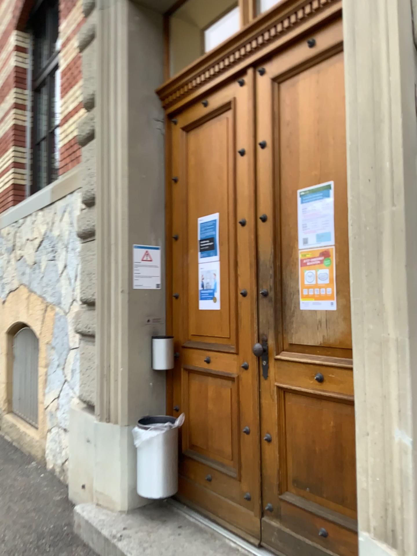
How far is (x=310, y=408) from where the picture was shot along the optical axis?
87.2 inches

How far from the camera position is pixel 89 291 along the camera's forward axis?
3473 millimetres

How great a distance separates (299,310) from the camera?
2305 mm

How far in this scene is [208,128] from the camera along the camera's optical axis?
2.93 metres

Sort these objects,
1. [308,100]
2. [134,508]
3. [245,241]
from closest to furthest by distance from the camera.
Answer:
[308,100] → [245,241] → [134,508]

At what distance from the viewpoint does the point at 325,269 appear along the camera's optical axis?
2.17m

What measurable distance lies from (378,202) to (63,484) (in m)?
3.64

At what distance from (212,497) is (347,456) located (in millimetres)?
1095

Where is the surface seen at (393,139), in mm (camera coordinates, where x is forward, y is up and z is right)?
(1423, 412, 575)

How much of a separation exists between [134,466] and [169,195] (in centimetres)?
177

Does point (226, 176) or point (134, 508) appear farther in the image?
point (134, 508)

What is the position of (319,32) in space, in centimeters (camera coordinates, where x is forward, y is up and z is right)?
(222, 116, 54)

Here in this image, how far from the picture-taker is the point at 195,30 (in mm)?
3383

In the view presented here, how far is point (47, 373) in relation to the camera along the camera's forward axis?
4.41m

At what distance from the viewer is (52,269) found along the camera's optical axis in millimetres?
4391

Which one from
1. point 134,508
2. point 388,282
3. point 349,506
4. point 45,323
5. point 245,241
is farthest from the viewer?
point 45,323

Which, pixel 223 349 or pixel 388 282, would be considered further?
pixel 223 349

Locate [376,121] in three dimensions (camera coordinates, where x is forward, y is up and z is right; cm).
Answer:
(150, 49, 55)

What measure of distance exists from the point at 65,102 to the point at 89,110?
99cm

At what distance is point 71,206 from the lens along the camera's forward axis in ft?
14.3

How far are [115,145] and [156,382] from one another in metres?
1.62

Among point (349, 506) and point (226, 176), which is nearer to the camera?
point (349, 506)

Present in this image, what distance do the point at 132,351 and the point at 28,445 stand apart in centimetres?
247
